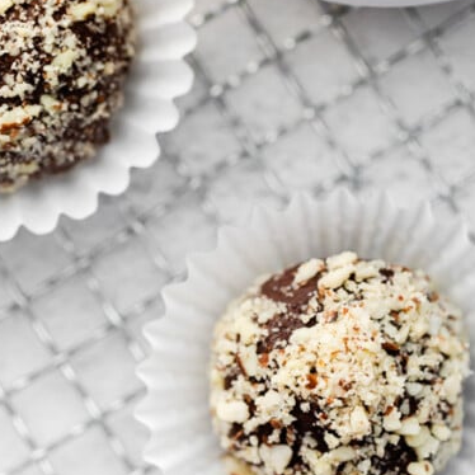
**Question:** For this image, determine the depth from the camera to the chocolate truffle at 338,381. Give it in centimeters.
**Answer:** 19.4 centimetres

